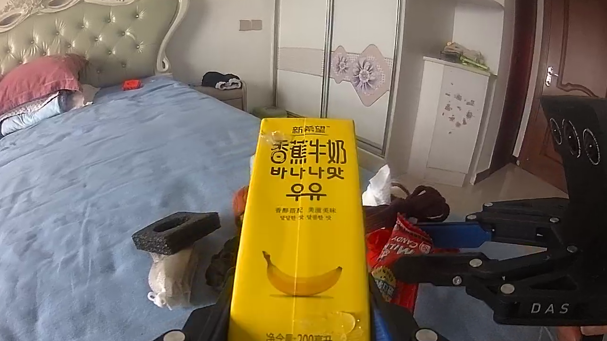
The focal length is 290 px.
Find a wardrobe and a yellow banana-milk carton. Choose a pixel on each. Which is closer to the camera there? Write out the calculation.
Wardrobe: pixel (331, 79), depth ≈ 178.8 cm
Yellow banana-milk carton: pixel (299, 307), depth ≈ 9.1 cm
Compare the depths: 9.1 < 178.8
Answer: yellow banana-milk carton
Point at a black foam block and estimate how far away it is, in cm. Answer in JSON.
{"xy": [176, 232], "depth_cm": 22.9}
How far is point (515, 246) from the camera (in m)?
0.27
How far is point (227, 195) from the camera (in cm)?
37.2
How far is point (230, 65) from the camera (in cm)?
202.0
